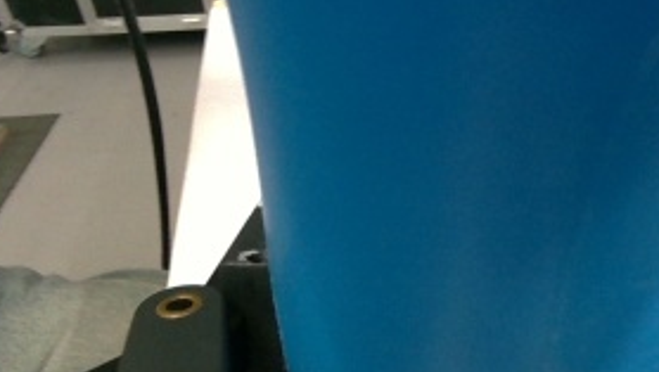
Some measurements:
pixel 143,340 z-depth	0.071 meters
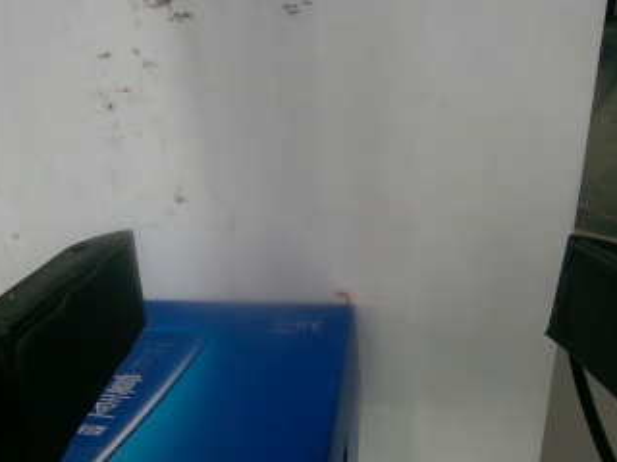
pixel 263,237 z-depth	0.300 meters
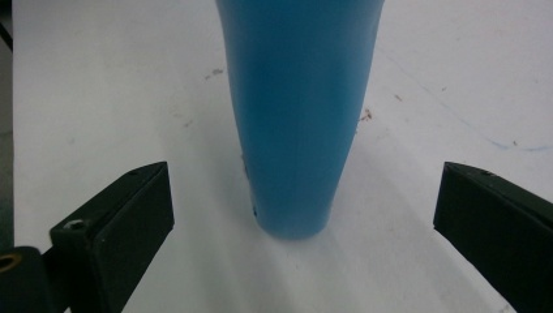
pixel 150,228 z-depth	0.078 meters
